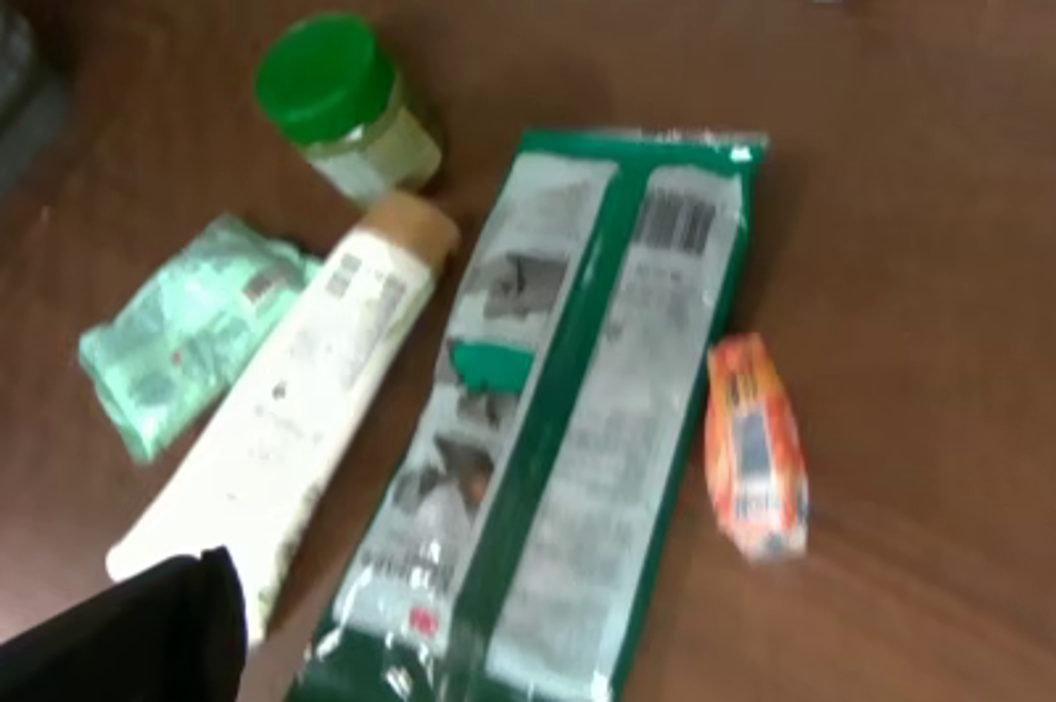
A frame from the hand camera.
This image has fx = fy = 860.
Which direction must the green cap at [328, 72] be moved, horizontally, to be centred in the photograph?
right
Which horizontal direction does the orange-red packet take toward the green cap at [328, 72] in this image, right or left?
left
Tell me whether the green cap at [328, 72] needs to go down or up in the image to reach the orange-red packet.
down
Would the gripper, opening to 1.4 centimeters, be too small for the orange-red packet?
Yes
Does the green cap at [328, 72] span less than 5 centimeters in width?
No
